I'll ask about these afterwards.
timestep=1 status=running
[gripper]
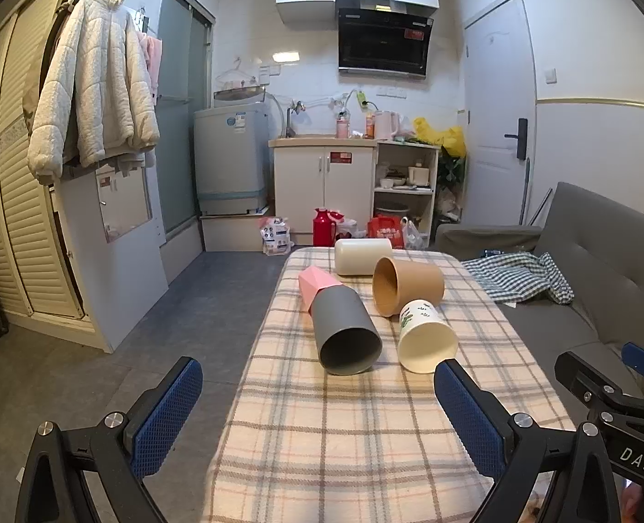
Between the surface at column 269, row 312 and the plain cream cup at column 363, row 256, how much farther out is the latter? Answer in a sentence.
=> The depth of the plain cream cup at column 363, row 256 minus the depth of the surface at column 269, row 312 comes out to 8.7 cm.
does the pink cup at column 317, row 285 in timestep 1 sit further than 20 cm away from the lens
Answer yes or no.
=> yes
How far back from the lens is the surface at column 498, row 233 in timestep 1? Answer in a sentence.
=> The surface at column 498, row 233 in timestep 1 appears at a camera distance of 108.9 cm.
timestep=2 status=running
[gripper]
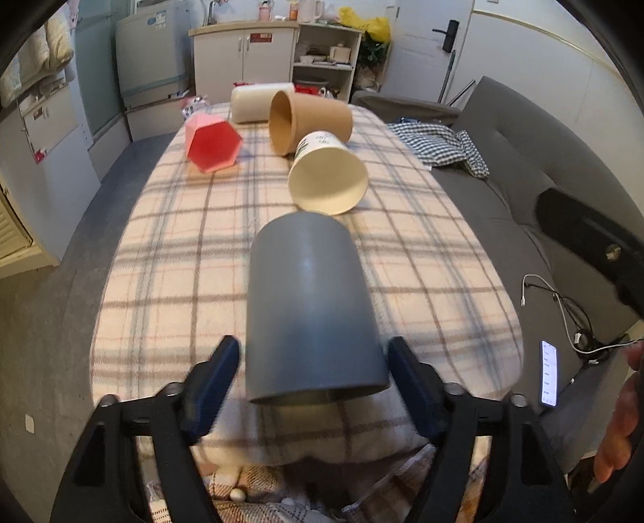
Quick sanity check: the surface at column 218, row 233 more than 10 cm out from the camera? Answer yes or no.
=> yes
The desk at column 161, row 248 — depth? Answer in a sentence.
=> The desk at column 161, row 248 sits 19.3 cm from the camera.
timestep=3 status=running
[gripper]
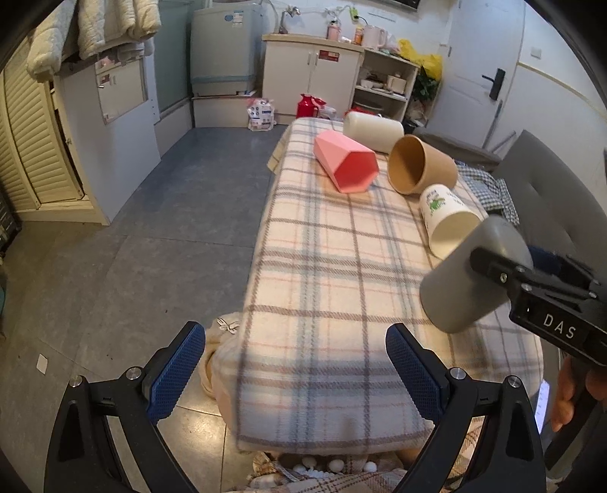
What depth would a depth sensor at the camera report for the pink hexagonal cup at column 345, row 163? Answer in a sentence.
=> The pink hexagonal cup at column 345, row 163 has a depth from the camera of 25.9 cm.
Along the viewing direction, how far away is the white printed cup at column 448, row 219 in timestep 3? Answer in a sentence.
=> From the lens, the white printed cup at column 448, row 219 in timestep 3 is about 20.8 cm away.
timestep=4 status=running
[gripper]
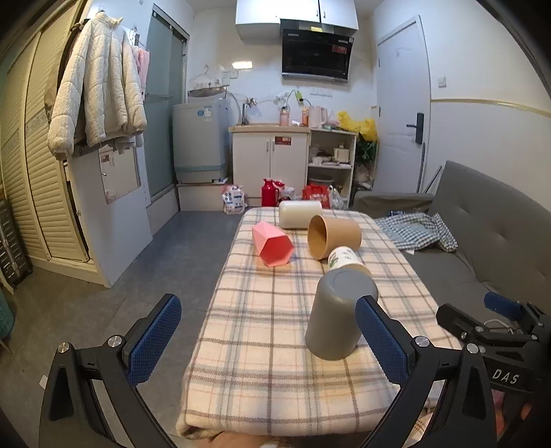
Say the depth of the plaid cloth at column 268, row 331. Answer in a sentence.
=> The plaid cloth at column 268, row 331 sits 26.9 cm from the camera.
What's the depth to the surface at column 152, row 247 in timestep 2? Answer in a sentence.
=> Along the camera's viewing axis, the surface at column 152, row 247 in timestep 2 is 19.3 cm out.
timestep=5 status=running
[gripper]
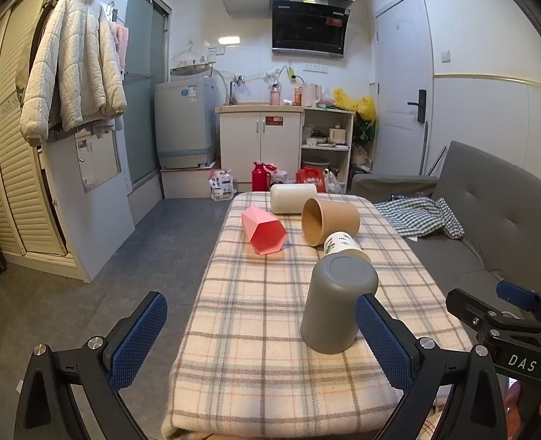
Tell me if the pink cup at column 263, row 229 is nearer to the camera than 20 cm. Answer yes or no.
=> no
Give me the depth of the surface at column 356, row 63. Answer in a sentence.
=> Relative to the camera, the surface at column 356, row 63 sits at a depth of 191.3 cm.
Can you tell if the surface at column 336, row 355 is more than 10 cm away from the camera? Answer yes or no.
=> yes
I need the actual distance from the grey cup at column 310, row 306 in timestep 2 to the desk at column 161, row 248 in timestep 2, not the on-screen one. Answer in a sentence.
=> The straight-line distance between the grey cup at column 310, row 306 in timestep 2 and the desk at column 161, row 248 in timestep 2 is 16.6 cm.
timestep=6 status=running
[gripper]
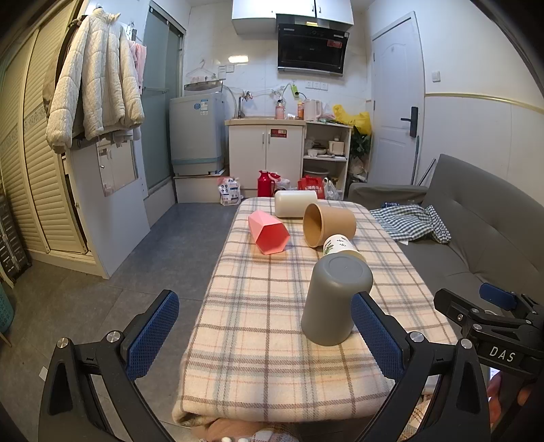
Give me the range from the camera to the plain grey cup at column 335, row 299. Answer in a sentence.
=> In this image, the depth of the plain grey cup at column 335, row 299 is roughly 19.3 cm.
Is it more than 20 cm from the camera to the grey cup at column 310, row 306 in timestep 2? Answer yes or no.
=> no
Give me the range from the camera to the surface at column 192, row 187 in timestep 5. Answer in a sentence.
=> Along the camera's viewing axis, the surface at column 192, row 187 in timestep 5 is 200.7 cm out.
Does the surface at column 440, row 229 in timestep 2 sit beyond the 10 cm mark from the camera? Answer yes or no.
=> yes
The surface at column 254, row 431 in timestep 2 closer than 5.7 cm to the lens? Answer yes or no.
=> no
